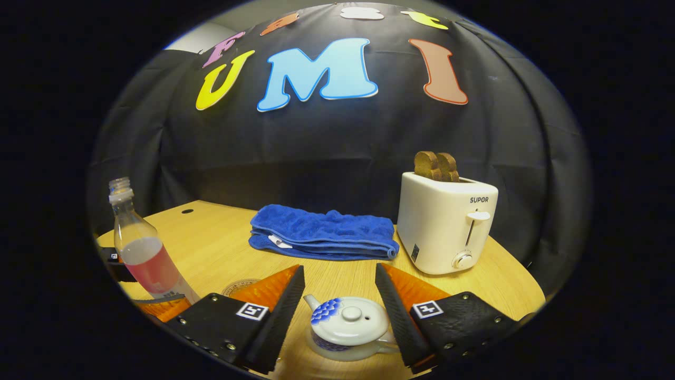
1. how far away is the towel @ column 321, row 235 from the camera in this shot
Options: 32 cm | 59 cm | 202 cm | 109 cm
32 cm
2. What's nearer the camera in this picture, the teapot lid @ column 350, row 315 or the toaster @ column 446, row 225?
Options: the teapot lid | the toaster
the teapot lid
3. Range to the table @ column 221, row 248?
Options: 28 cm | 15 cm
28 cm
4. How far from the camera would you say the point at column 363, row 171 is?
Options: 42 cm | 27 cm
42 cm
